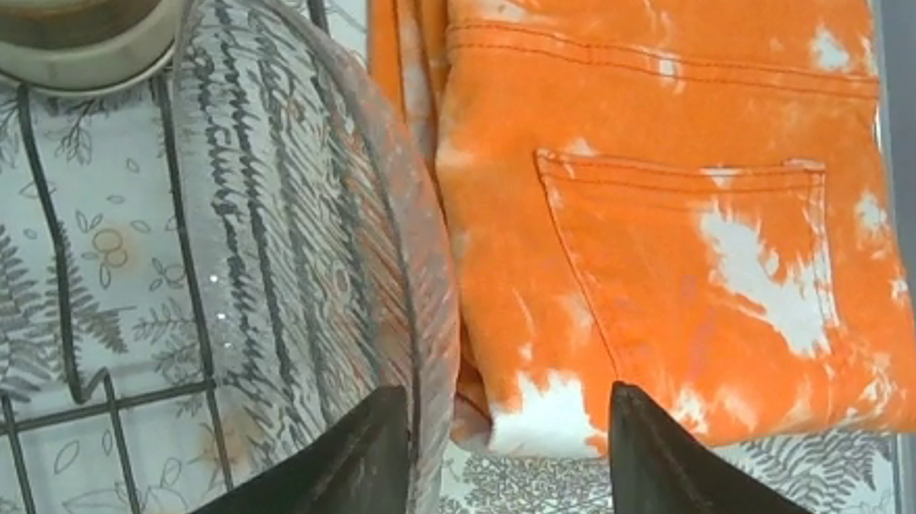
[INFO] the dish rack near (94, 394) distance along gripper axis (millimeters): 76
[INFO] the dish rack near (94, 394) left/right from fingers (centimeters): 15 to the left
